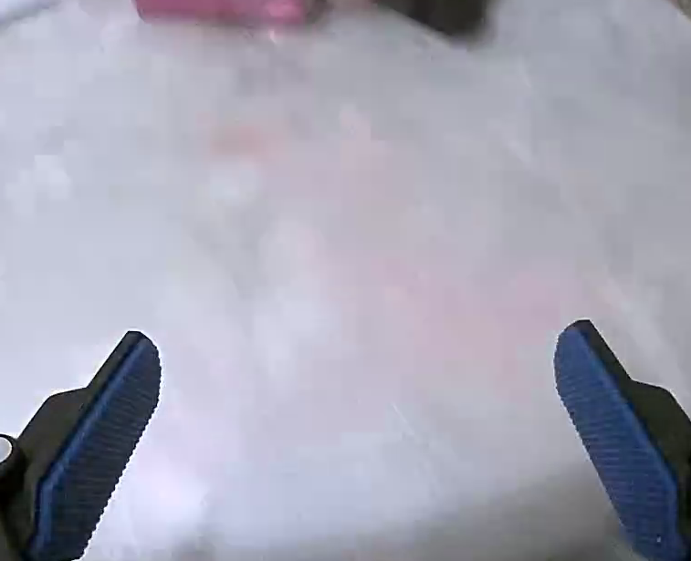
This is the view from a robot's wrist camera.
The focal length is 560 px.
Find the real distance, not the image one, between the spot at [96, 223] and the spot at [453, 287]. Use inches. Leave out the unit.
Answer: 5.8
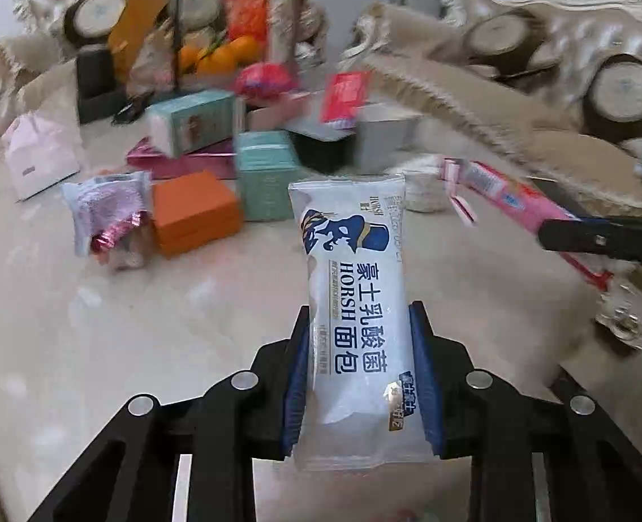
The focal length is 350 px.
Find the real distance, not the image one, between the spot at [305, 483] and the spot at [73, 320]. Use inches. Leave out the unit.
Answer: 7.0
